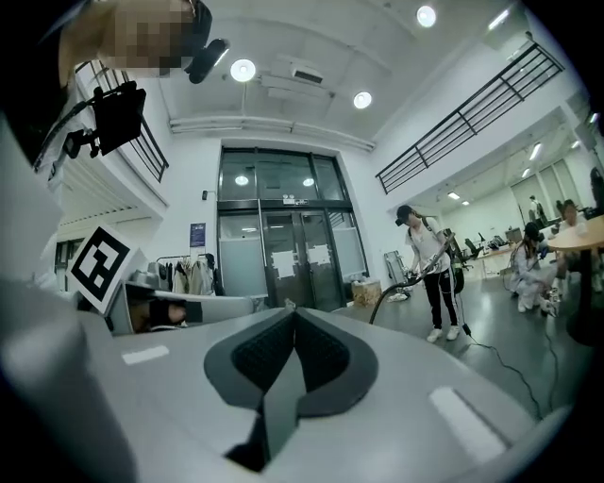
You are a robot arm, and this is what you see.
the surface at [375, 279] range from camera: 3.1 meters
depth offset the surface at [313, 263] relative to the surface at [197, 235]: 0.9 meters
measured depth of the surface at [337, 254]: 3.4 meters
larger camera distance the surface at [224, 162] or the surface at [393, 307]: the surface at [224, 162]
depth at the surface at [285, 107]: 3.3 meters
